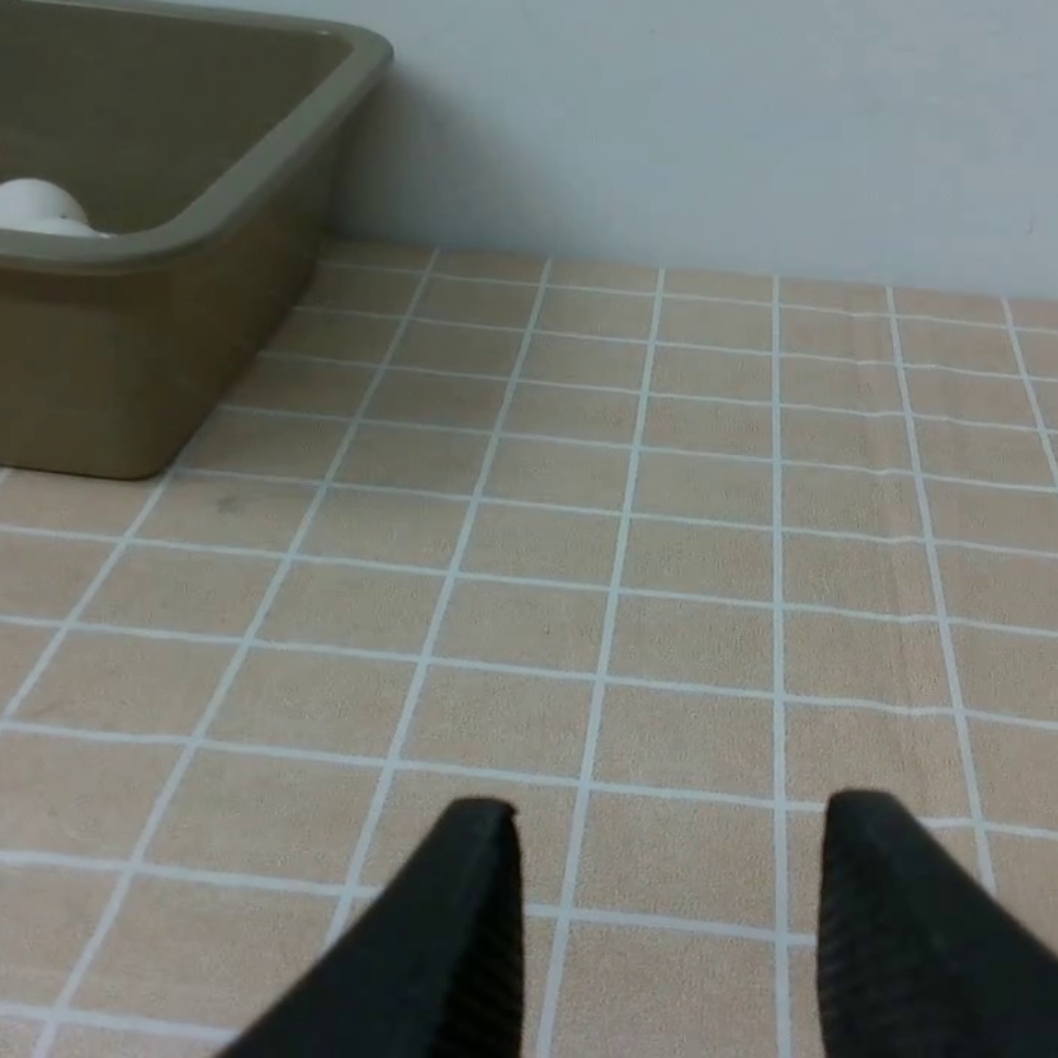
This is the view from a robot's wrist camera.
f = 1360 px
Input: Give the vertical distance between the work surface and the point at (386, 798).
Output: Its height is 0.000 metres.
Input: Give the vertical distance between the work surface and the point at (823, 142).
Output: Its height is 0.059 metres.
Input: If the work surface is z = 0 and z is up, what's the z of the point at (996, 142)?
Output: It's 0.066 metres up.
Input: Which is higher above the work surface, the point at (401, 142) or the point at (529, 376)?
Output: The point at (401, 142) is higher.
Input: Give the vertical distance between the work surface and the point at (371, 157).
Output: Its height is 0.035 metres.
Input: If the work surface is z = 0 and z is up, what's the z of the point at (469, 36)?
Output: Its height is 0.088 metres.
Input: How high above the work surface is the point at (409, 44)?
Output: Its height is 0.083 metres.
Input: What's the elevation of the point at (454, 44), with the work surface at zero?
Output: Its height is 0.085 metres.
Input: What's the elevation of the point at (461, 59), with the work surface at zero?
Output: Its height is 0.079 metres.
